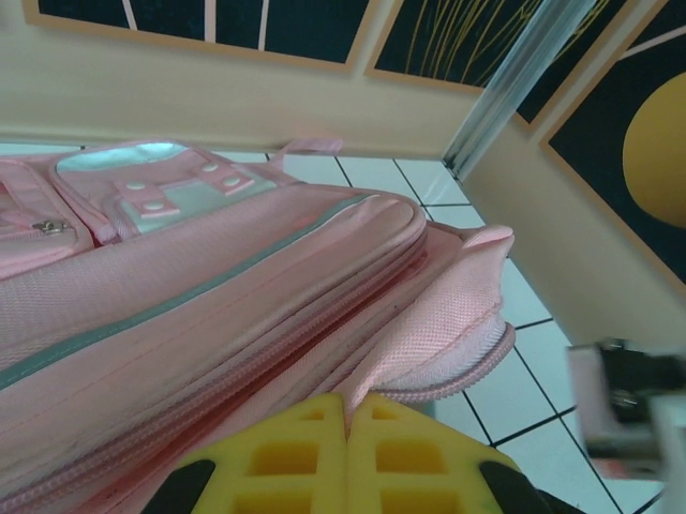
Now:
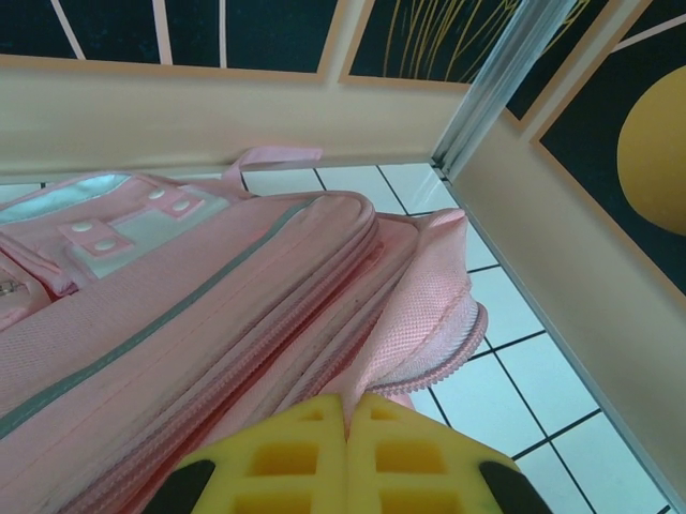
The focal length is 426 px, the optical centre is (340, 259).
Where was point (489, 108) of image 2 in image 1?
[500, 112]
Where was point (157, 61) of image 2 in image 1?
[201, 38]
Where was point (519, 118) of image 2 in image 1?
[529, 121]
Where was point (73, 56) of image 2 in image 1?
[126, 25]
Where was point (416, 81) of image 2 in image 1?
[434, 81]
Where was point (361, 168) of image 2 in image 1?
[379, 161]
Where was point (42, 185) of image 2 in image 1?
[81, 149]
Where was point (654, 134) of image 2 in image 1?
[658, 134]
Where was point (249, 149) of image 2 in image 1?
[275, 134]
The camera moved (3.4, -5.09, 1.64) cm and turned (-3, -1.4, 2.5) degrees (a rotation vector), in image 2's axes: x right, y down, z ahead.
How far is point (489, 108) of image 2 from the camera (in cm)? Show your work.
Same point in image 1: (500, 112)
Lens distortion: small
With the camera's turn undone = (500, 112) rotated by (3, 1.4, -2.5) degrees = (508, 78)
Shift in y = 78 - 108 = -30 px
Pixels from centre = 78 - 259 = -181 px
Depth = (focal length × move down - pixels from centre × move ahead) / shift = (426 × (-5.09) - (-181) × 1.64) / (-30) = (-2168.34 - (-296.84)) / (-30) = -1871.5 / (-30) = 62.4 cm
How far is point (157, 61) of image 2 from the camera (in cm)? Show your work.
Same point in image 1: (201, 38)
Lens distortion: small
With the camera's turn undone = (201, 38) rotated by (3, 1.4, -2.5) degrees = (198, 17)
Shift in y = 17 - 61 = -44 px
Pixels from centre = 17 - 259 = -242 px
Depth = (focal length × move down - pixels from centre × move ahead) / shift = (426 × (-5.09) - (-242) × 1.64) / (-44) = (-2168.34 - (-396.88)) / (-44) = -1771.46 / (-44) = 40.3 cm
